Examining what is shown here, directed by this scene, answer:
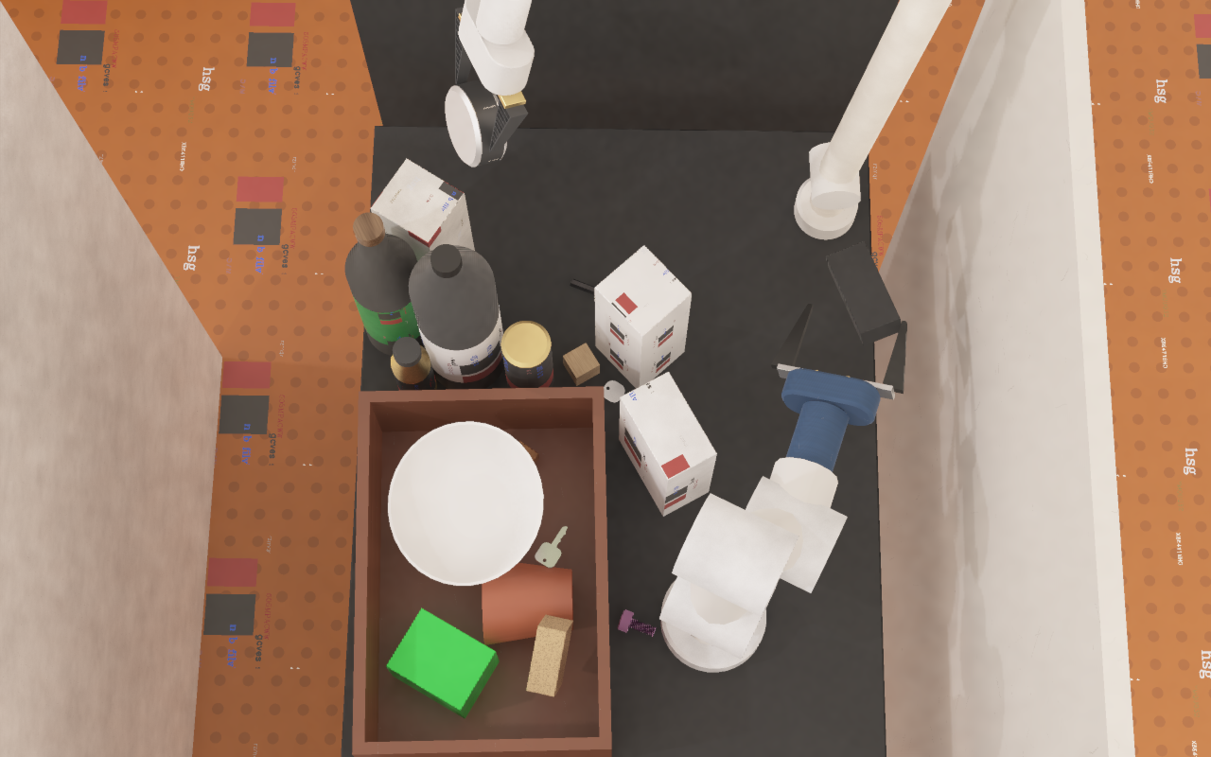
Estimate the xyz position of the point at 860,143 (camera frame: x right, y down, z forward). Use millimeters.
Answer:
(264, -244, 1984)

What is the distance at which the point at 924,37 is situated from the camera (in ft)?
5.778

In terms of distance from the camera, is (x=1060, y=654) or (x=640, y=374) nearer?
(x=1060, y=654)

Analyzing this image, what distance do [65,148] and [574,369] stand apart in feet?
2.164

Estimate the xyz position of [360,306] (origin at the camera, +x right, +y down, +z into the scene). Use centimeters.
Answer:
(-25.9, -7.7, 203.0)

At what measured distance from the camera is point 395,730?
2040 mm

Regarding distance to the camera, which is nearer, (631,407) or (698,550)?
(698,550)

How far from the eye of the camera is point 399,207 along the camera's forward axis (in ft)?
6.613

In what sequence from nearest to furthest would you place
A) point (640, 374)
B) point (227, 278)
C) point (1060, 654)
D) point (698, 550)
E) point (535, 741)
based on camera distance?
point (1060, 654)
point (698, 550)
point (535, 741)
point (640, 374)
point (227, 278)

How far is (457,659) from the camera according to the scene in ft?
6.533

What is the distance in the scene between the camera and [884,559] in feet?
8.650

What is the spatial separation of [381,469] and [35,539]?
0.397 meters

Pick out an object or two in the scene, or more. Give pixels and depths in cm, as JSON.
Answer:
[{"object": "cup", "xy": [525, 601], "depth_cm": 199.6}, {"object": "can", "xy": [527, 356], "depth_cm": 202.6}]

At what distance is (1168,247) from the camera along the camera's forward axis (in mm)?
3212

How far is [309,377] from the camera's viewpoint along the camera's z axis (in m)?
3.144

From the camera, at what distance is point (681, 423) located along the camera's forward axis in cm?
197.1

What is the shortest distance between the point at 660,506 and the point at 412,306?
0.348 metres

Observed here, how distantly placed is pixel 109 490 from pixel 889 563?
3.389 feet
